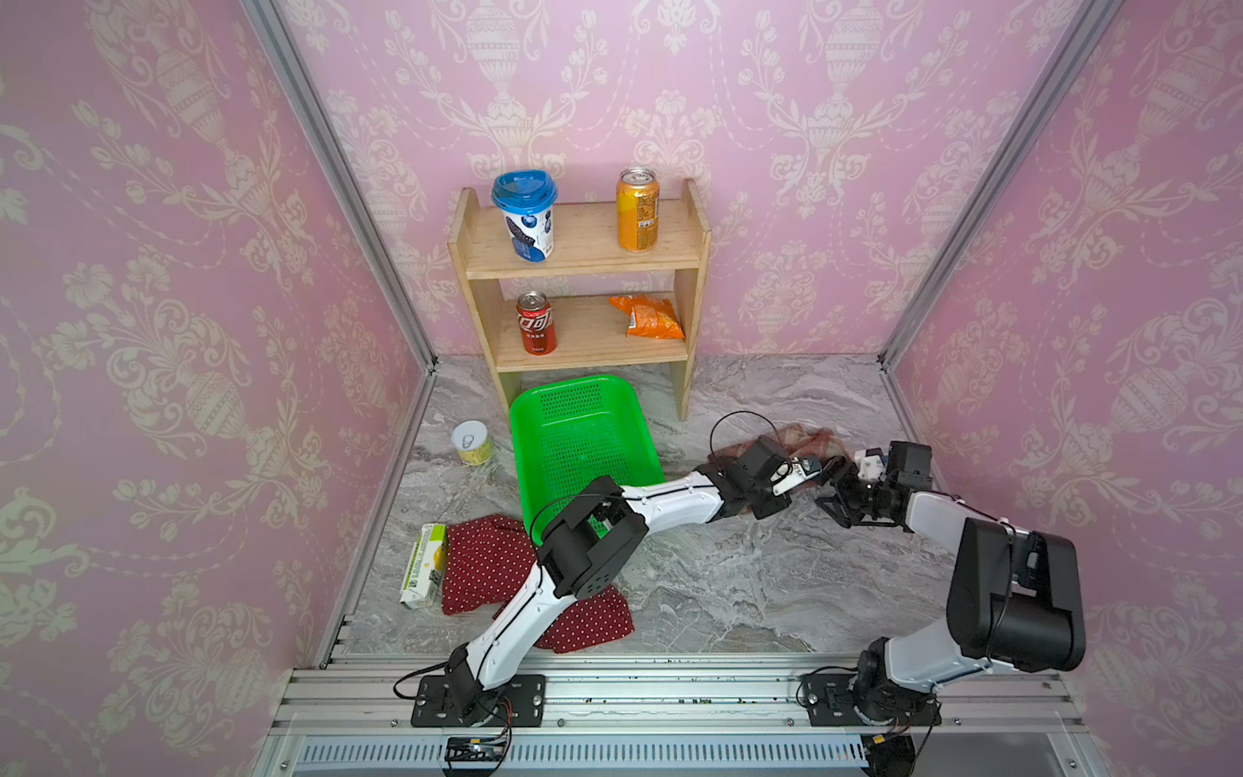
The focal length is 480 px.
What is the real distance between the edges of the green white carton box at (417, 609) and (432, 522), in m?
0.15
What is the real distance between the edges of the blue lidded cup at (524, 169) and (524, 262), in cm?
13.3
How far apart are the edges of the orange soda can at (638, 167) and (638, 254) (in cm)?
12.5
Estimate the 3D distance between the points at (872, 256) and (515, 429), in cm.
84.4
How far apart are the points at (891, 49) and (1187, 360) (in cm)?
59.2
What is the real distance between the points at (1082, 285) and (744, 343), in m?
0.64
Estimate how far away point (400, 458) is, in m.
1.10
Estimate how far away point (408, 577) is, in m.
0.84
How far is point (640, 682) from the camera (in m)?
0.79
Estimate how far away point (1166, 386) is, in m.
0.62
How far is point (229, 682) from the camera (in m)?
0.67
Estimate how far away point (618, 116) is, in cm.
82.5
